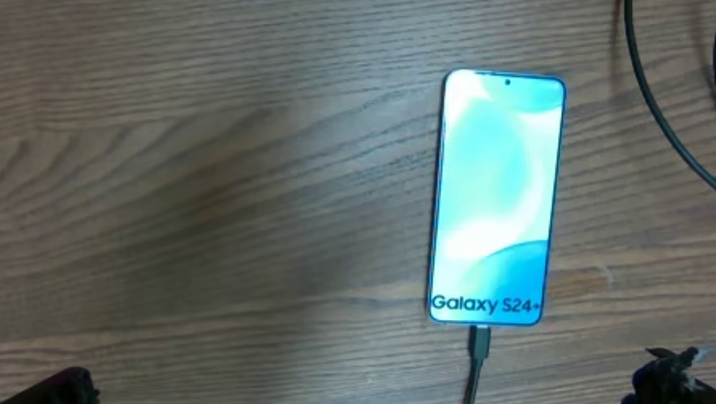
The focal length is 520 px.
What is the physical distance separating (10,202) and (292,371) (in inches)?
7.96

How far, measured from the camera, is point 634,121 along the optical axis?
338mm

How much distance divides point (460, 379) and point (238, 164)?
0.660 ft

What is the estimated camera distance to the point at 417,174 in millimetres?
330

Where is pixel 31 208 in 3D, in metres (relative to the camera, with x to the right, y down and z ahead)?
(-0.199, 0.004, 0.313)

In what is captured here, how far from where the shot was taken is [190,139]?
1.040 ft

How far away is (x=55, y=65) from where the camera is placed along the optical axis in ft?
1.005

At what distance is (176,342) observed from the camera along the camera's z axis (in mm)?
329

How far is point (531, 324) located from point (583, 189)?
9.4 cm

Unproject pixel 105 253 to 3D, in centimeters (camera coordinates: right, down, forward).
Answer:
(-15.6, 3.2, 32.0)

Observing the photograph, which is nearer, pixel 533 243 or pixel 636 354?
pixel 533 243

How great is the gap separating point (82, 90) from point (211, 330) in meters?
0.165

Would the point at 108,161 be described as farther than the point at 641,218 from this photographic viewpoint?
No

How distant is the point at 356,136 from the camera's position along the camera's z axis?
325 mm

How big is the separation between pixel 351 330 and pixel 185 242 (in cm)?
11.9

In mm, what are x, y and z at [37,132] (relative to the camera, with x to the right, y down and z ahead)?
(-192, -41, 309)

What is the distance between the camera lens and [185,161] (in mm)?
318

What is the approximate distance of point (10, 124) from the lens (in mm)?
308

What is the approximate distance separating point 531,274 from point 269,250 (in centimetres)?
16.7

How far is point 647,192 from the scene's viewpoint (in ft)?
1.126
